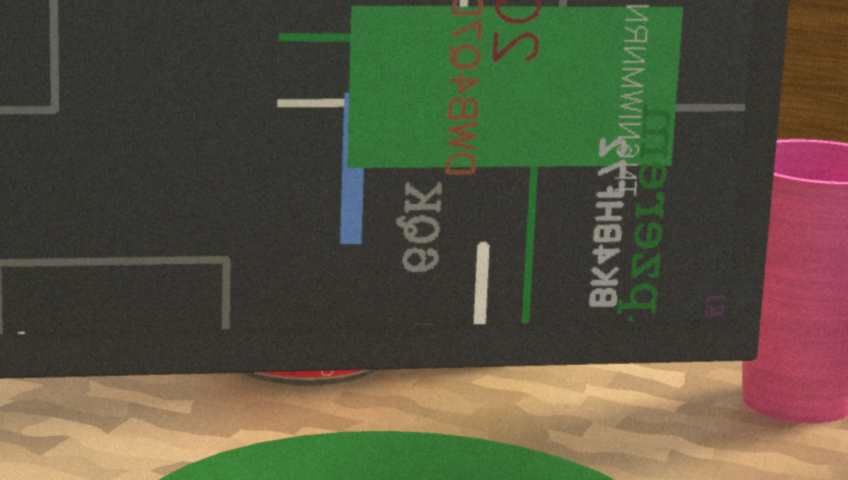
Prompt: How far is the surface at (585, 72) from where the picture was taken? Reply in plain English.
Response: The surface at (585, 72) has a depth from the camera of 522 mm.

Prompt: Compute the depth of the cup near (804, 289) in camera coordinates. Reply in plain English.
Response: The cup near (804, 289) appears at a camera distance of 863 mm.

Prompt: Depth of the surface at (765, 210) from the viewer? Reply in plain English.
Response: From the viewpoint of this photo, the surface at (765, 210) is 541 mm away.

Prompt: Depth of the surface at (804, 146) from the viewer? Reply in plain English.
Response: By my estimate, the surface at (804, 146) is 904 mm from the camera.

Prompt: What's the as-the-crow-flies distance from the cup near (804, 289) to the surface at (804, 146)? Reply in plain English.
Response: The cup near (804, 289) and the surface at (804, 146) sit about 72 mm from each other.

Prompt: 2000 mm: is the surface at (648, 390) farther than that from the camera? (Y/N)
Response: N

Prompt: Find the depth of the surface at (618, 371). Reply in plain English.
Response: The camera sees the surface at (618, 371) at a depth of 933 mm.

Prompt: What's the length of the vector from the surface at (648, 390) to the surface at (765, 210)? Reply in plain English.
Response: The vector from the surface at (648, 390) to the surface at (765, 210) has a length of 379 mm.

